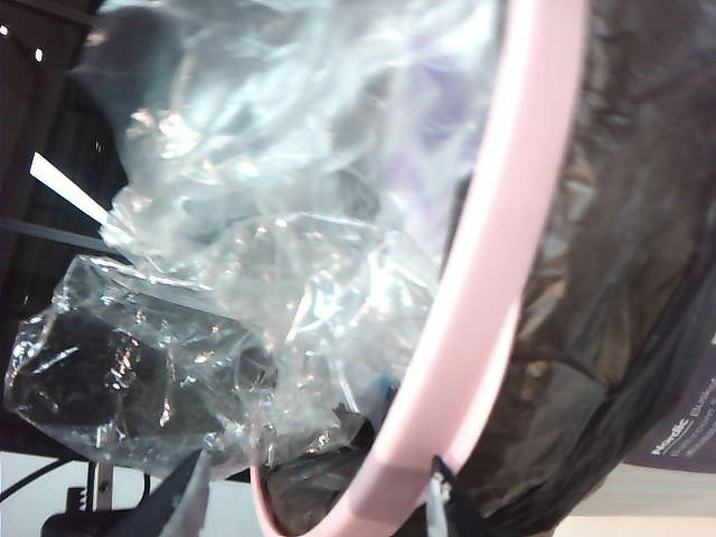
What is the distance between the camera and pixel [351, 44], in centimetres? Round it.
13 cm

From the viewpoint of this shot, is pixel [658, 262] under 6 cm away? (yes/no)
no

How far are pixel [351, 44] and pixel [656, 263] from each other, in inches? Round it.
4 in

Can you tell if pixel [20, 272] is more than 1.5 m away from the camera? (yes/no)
yes

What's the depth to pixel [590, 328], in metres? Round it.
0.11 m

